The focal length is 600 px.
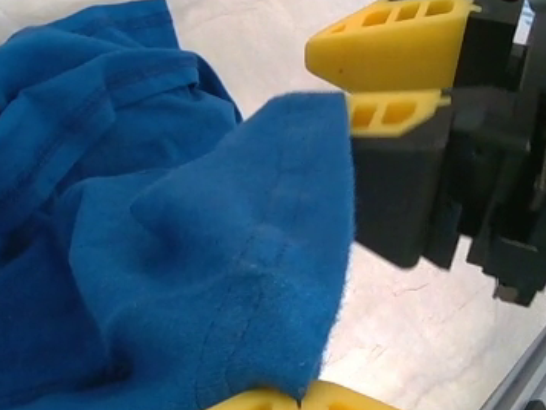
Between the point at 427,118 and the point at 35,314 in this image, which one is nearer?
the point at 427,118

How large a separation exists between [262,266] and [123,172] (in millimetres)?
221

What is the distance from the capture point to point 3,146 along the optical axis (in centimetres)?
23.7

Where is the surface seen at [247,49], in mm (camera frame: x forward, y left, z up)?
(457, 19, 119)

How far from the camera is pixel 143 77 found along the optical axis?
0.327 metres

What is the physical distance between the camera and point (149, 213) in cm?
14.5

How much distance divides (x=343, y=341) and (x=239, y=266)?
330mm

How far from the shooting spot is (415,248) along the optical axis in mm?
184

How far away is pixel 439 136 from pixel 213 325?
0.276ft

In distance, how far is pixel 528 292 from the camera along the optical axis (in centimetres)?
17.1

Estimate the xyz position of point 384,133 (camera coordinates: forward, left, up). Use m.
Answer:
(0.164, -0.031, 0.020)

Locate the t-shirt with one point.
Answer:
(123, 248)

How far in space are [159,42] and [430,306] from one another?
0.303 meters

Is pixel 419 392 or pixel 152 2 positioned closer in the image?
pixel 152 2

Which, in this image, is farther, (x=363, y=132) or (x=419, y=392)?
(x=419, y=392)

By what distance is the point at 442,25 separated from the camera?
0.644 ft

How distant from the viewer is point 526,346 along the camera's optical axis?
0.583 m

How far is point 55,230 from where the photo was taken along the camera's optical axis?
9.88 inches
